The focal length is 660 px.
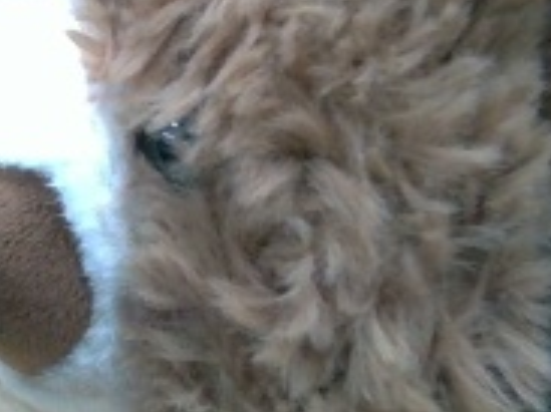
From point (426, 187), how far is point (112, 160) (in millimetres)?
35

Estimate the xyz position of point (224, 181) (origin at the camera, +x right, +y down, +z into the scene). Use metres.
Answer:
(-0.006, -0.003, 0.074)

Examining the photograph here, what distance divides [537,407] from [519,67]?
0.122ft

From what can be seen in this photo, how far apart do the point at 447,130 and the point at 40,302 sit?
0.051 metres

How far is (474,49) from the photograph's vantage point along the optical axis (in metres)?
0.071

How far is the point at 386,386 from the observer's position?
0.076 m

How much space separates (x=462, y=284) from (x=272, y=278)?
0.067 ft

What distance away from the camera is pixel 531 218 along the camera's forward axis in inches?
3.01

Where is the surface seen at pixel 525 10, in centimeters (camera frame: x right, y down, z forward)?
(2.4, -2.0, 7.0)

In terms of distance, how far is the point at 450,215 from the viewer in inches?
2.94

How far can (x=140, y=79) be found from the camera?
72 mm

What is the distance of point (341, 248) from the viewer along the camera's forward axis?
73 mm

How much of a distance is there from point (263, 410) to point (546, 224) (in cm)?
3.8

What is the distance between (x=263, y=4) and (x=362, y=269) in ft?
0.099

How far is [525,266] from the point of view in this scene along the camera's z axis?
0.078 metres

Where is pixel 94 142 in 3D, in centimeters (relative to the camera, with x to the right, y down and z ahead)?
(-2.1, -0.7, 7.4)

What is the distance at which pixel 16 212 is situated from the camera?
0.077 meters

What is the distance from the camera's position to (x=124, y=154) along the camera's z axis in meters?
0.075
